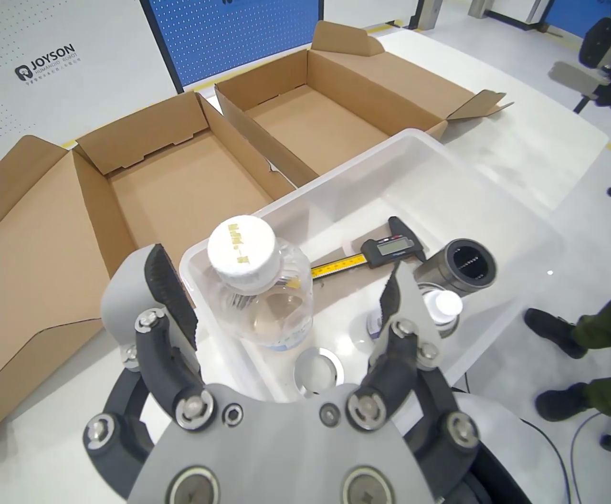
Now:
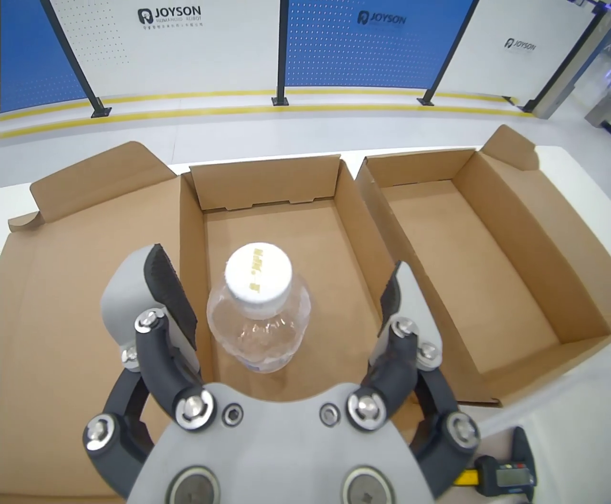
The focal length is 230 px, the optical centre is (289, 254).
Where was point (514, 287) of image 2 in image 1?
[372, 136]
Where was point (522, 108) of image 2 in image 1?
[408, 27]
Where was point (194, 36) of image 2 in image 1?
[76, 73]
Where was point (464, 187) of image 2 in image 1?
[316, 84]
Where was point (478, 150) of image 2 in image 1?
[309, 48]
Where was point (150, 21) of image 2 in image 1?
[29, 75]
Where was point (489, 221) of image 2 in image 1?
[341, 99]
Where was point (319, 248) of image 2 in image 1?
[207, 166]
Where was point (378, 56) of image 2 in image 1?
[257, 27]
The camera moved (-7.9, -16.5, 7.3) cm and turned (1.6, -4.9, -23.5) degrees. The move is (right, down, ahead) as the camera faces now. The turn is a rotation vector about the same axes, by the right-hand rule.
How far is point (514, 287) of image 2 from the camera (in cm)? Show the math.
In image 1: (372, 136)
Lens distortion: too large to triangulate
Depth: about 31.6 cm
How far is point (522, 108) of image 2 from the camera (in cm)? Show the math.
In image 1: (408, 27)
Lens distortion: too large to triangulate
Depth: about 255.7 cm
